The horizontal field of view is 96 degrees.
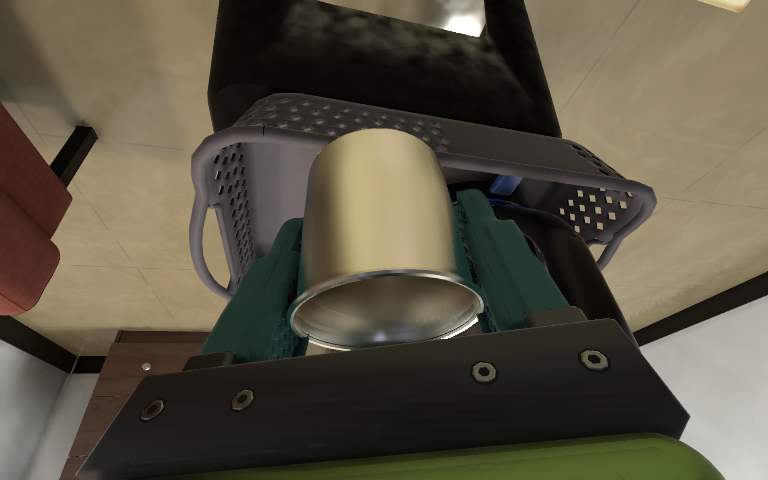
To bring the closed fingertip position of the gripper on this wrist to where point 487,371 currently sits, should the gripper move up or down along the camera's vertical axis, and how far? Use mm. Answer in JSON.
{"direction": "down", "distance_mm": 26}

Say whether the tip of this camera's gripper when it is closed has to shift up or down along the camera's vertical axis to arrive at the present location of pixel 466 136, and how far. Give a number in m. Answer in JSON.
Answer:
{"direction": "up", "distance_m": 0.067}

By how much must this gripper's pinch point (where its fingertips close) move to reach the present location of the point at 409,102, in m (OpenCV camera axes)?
(0.018, -0.098, 0.101)

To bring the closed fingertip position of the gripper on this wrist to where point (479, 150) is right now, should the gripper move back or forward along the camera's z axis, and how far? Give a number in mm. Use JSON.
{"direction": "forward", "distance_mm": 72}

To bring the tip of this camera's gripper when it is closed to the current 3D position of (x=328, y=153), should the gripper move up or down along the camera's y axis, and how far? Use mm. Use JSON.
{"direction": "up", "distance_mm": 28}

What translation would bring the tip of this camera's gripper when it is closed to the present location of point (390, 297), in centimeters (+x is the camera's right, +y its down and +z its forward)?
(0.2, 2.9, -0.3)

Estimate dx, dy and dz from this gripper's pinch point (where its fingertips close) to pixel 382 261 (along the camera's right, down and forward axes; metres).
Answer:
(-0.001, 0.009, -0.061)

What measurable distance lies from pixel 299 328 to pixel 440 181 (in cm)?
7.1

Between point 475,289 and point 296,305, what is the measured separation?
0.051 meters

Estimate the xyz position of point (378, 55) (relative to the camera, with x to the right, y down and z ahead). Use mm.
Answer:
(-4, -145, 271)

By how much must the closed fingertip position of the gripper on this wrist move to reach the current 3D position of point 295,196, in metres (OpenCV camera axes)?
(-0.080, -0.036, 0.159)

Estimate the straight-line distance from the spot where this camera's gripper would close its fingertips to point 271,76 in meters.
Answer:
0.153

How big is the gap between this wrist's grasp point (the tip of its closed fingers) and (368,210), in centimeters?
5.1

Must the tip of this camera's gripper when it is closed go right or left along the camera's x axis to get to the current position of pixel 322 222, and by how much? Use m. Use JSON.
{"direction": "left", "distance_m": 0.020}

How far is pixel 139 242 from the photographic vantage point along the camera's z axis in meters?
1.133

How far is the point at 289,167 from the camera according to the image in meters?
0.284

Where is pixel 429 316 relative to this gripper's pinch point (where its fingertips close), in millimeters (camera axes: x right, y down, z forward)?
(18, 34, -14)

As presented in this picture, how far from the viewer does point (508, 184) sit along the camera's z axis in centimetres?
28.5

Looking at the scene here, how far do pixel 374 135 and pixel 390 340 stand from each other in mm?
80

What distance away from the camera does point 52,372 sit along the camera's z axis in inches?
69.80
